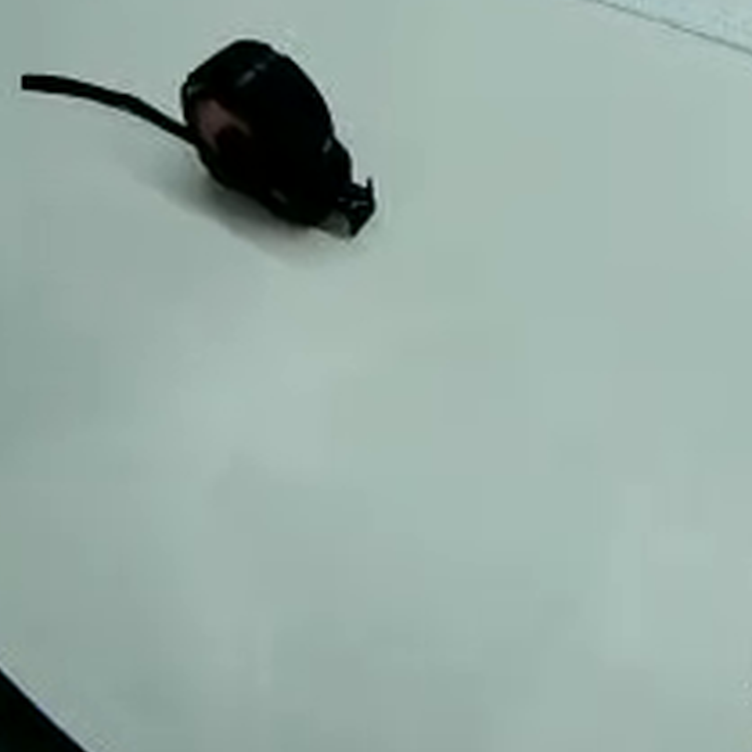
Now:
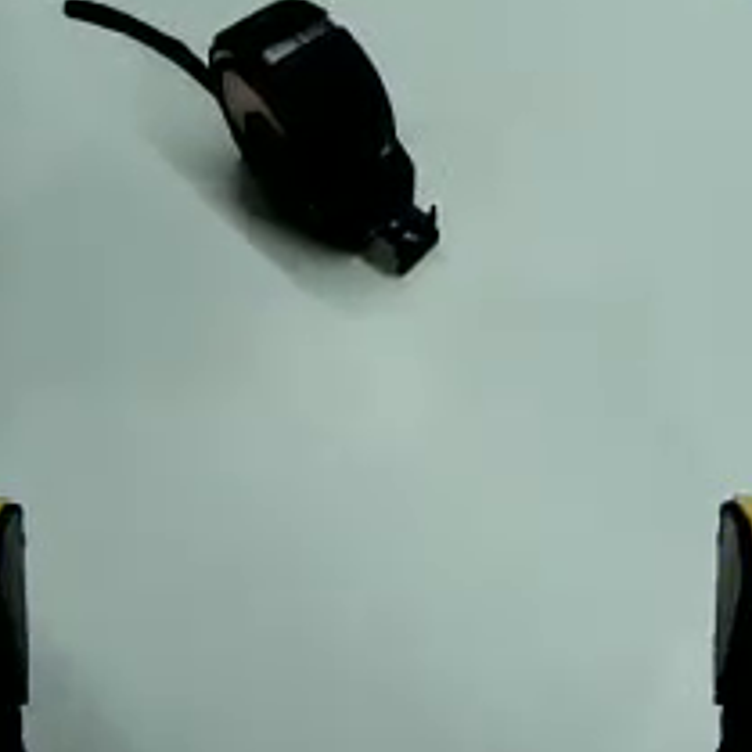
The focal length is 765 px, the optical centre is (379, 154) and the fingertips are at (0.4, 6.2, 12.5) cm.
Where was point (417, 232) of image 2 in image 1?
[360, 201]
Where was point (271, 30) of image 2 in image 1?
[233, 64]
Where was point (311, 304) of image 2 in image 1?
[280, 274]
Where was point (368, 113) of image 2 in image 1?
[313, 119]
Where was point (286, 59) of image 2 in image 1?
[249, 83]
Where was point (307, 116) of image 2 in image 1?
[270, 123]
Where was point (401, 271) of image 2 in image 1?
[352, 234]
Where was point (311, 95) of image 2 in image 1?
[268, 109]
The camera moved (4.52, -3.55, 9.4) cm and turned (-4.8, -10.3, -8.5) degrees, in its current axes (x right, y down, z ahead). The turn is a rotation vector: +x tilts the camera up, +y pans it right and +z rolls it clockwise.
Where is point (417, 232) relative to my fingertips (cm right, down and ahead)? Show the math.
Same point in image 1: (360, 201)
Lens distortion: small
With the camera's turn undone = (360, 201) rotated by (4.8, 10.3, 8.5) degrees = (496, 144)
Parallax in y = 144 − 232 = -88 px
Pixels from centre = 144 − 154 = -10 px
Depth = (focal length × move down − pixels from centre × move ahead) / parallax = (765 × (-3.55) − (-10) × 9.4) / (-88) = (-2715.75 − (-94)) / (-88) = -2621.75 / (-88) = 29.8 cm
Right of the camera = (x − centre x) × depth / focal length = (417 − 379) × 29.8 / 765 = 1.5 cm
Down from the camera = (y − centre y) × depth / focal length = (232 − 154) × 29.8 / 765 = 3.0 cm
Offset = (right, down, depth) − fingertips = (1.5, 3.0, 29.8) − (0.4, 6.2, 12.5) = (1.1, -3.2, 17.3) cm
Between the fingers? no
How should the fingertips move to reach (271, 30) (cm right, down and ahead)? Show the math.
Same point in image 1: (233, 64)
Lens distortion: small
With the camera's turn undone = (233, 64) rotated by (4.8, 10.3, 8.5) degrees = (390, -10)
Parallax in x = 390 − 271 = 119 px
Pixels from centre = 390 − 379 = 11 px
Depth = (focal length × move right − pixels from centre × move ahead) / parallax = (765 × 4.52 − 11 × 9.4) / 119 = (3457.8 − 103.4) / 119 = 3354.4 / 119 = 28.2 cm
Right of the camera = (x − centre x) × depth / focal length = (271 − 379) × 28.2 / 765 = -4.0 cm
Down from the camera = (y − centre y) × depth / focal length = (30 − 154) × 28.2 / 765 = -4.6 cm
Offset = (right, down, depth) − fingertips = (-4.0, -4.6, 28.2) − (0.4, 6.2, 12.5) = (-4.4, -10.8, 15.7) cm
Between the fingers? no
